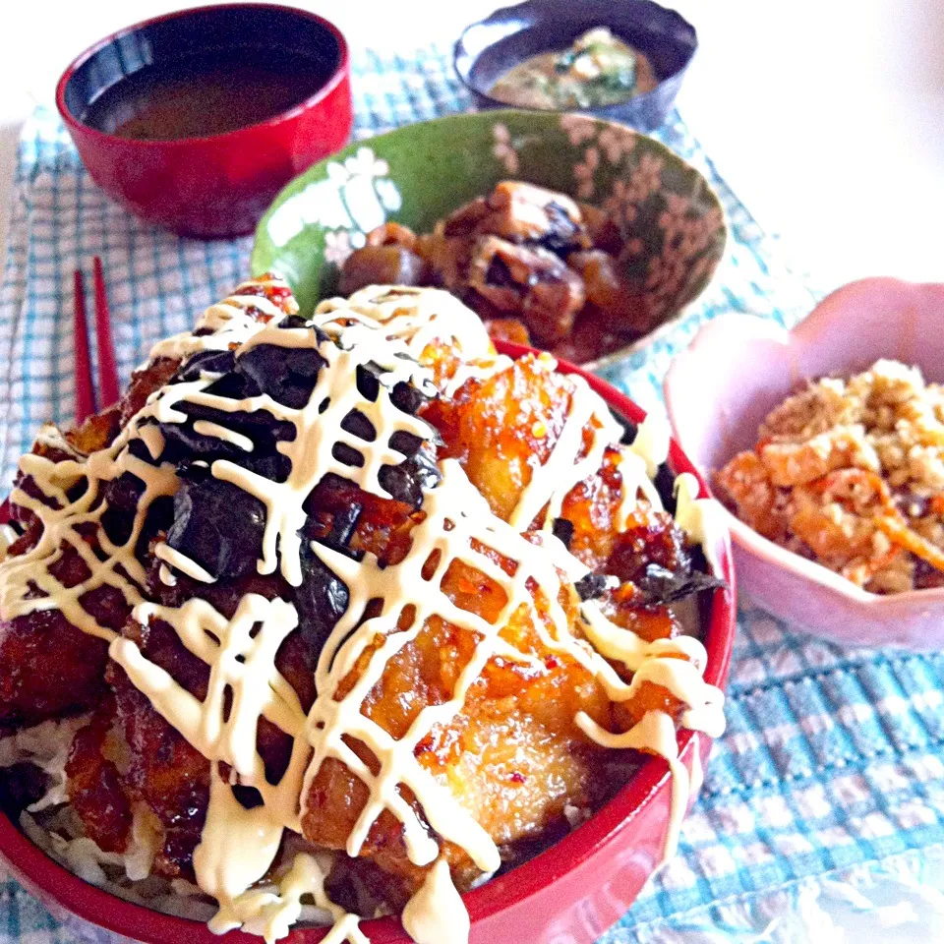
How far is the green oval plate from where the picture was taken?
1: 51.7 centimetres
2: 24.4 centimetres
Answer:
1: 51.7 centimetres
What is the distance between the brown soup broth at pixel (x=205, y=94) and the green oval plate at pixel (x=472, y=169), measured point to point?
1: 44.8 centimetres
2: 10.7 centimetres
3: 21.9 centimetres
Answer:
2: 10.7 centimetres
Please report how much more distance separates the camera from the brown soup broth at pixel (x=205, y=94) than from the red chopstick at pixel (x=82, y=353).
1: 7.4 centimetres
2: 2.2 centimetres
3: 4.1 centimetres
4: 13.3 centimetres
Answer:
1: 7.4 centimetres
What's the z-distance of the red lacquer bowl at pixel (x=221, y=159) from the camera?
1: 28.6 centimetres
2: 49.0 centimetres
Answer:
2: 49.0 centimetres
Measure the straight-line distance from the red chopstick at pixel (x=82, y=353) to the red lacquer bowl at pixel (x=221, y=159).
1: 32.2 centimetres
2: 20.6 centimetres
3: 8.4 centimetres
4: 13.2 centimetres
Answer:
3: 8.4 centimetres
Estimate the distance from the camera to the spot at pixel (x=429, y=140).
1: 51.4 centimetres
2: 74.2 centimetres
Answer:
1: 51.4 centimetres
